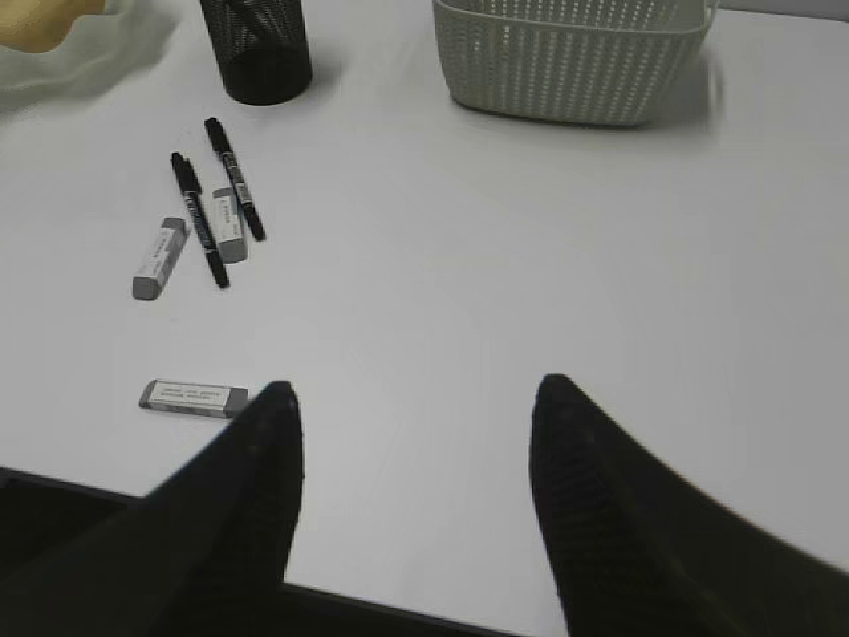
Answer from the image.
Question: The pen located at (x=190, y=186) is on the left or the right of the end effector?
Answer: I'd say left.

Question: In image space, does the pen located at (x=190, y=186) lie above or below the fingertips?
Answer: In the camera image, the pen located at (x=190, y=186) is above the fingertips.

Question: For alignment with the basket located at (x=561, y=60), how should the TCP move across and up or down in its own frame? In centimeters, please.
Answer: In gripper coordinates, pointing the fingers straight at the basket located at (x=561, y=60) calls for a shift of 10.5 centimeters to the right and 3.3 centimeters up.

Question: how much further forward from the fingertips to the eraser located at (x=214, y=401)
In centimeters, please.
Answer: 20.1 centimeters ahead.

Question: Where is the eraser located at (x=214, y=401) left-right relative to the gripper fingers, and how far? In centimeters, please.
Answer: 10.8 centimeters to the left.

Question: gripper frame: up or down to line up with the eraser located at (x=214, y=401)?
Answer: For pointing at the eraser located at (x=214, y=401), the required vertical shift in the gripper frame is down.

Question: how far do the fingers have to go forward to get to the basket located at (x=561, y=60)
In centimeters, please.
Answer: About 37.8 centimeters along the axis.

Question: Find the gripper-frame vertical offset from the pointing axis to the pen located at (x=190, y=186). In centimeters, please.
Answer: For the arm to point straight at the pen located at (x=190, y=186), its up/down shift in the tool frame is 4.8 centimeters down.

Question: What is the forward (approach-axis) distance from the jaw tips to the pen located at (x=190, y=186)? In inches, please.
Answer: 14.0 inches ahead.

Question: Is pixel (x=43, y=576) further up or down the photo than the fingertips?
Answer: In the photo, pixel (x=43, y=576) appears further down.

